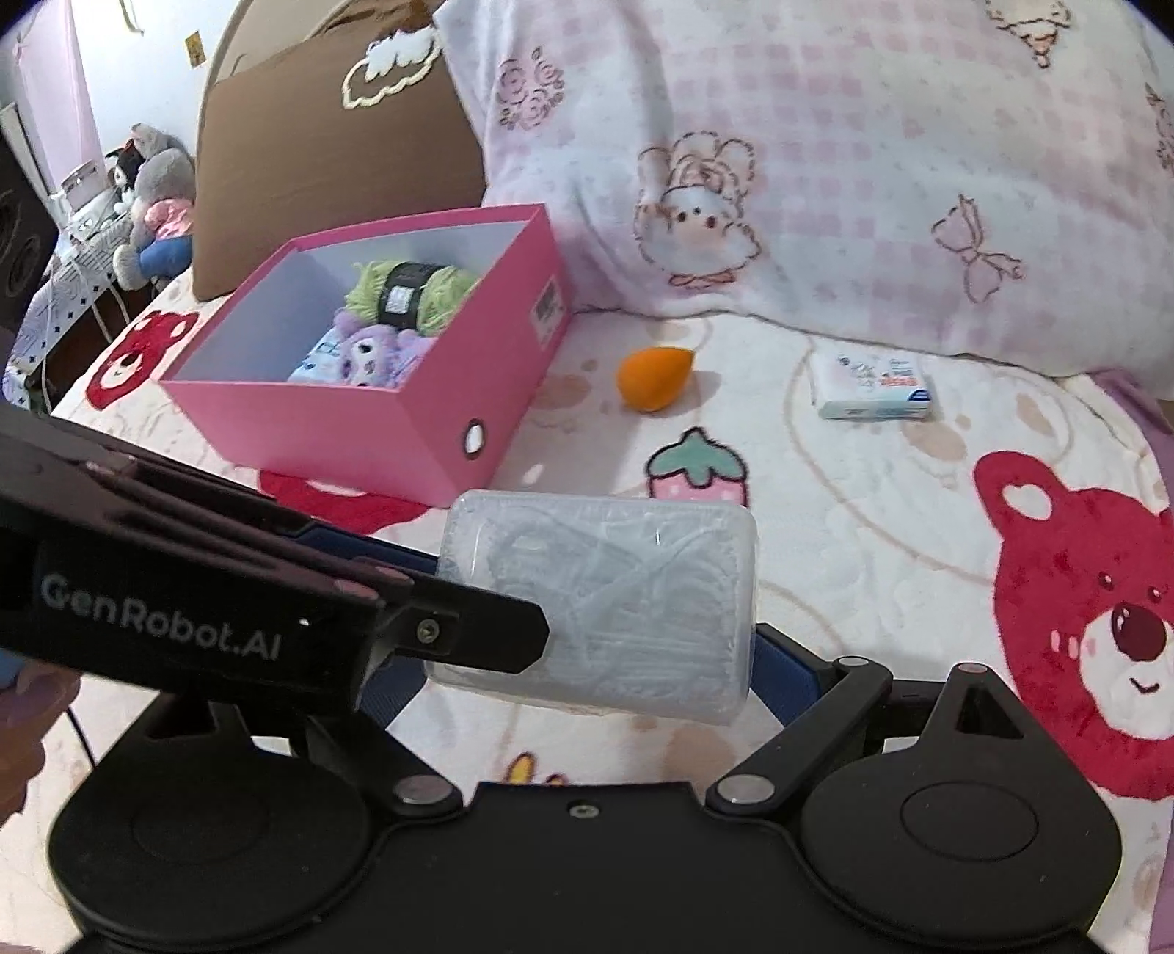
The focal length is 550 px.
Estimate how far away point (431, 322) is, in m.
0.390
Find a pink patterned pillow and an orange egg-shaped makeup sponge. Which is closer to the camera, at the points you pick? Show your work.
Pink patterned pillow: at (955, 177), depth ~ 26.4 cm
Orange egg-shaped makeup sponge: at (654, 376), depth ~ 34.1 cm
Comparison: 26.4 < 34.1
Closer to the camera: pink patterned pillow
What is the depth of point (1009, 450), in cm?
28.3
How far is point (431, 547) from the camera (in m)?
0.333
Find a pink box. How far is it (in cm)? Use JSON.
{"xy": [434, 439], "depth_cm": 29.2}
